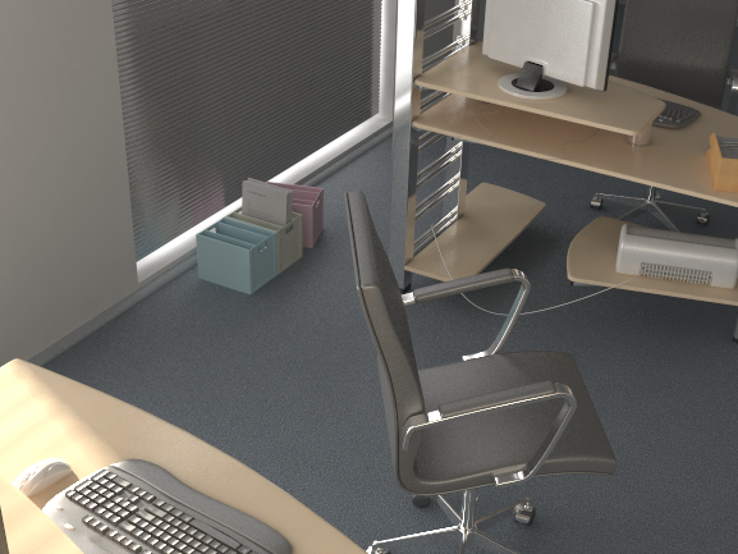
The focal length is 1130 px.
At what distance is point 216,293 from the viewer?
14.6 ft

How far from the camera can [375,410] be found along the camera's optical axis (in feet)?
12.5

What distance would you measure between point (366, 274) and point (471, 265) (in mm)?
1970

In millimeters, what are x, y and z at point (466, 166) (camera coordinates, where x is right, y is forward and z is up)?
(403, 4691, 456)

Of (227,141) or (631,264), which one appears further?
(227,141)

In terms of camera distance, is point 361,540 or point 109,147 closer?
point 361,540

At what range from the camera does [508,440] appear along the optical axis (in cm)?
281

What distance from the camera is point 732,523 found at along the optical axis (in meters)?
3.33

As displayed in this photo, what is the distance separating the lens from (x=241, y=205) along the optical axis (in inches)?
197

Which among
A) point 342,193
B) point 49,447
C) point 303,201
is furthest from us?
point 342,193

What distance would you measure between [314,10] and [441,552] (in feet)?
9.06

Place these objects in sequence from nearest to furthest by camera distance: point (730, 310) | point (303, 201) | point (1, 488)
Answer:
point (1, 488) < point (730, 310) < point (303, 201)

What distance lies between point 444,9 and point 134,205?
246 cm

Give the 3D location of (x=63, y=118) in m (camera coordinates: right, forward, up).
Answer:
(-0.99, 3.82, 0.52)

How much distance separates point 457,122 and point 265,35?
1.12 metres

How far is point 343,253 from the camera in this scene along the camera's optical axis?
15.6 ft

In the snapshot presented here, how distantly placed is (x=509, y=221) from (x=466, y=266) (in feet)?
1.48

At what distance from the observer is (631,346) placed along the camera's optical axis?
419 cm

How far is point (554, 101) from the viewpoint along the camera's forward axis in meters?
3.89

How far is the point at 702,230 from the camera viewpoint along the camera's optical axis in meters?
5.04

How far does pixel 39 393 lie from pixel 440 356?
179cm

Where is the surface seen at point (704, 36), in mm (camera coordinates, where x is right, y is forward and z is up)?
(1449, 4821, 1043)

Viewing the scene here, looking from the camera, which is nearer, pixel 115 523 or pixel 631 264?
pixel 115 523
